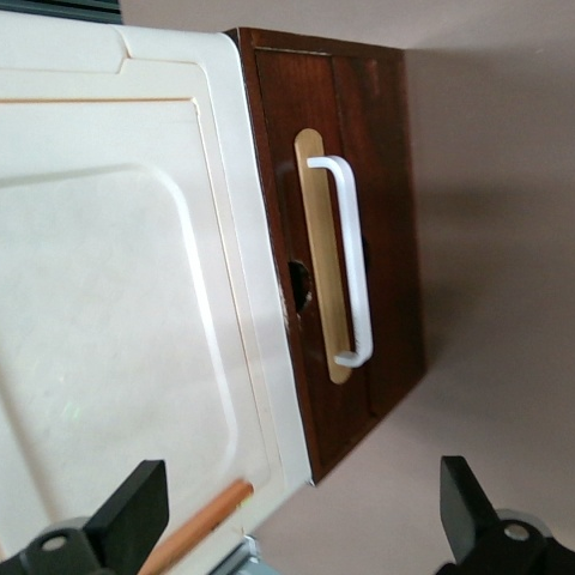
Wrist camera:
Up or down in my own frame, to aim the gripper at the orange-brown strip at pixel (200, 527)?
For pointing at the orange-brown strip at pixel (200, 527), the required vertical shift in the gripper's frame is down.

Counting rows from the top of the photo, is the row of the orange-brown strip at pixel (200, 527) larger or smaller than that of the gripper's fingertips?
The row number is larger for the orange-brown strip at pixel (200, 527).

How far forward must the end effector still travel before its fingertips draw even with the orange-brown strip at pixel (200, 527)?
The forward distance from the fingertips along the gripper's pointing direction to the orange-brown strip at pixel (200, 527) is 11.6 cm.

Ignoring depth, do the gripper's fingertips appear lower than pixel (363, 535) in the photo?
No.

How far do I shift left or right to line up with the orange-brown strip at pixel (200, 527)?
The TCP must translate sideways to align with the orange-brown strip at pixel (200, 527), by 7.4 cm left.

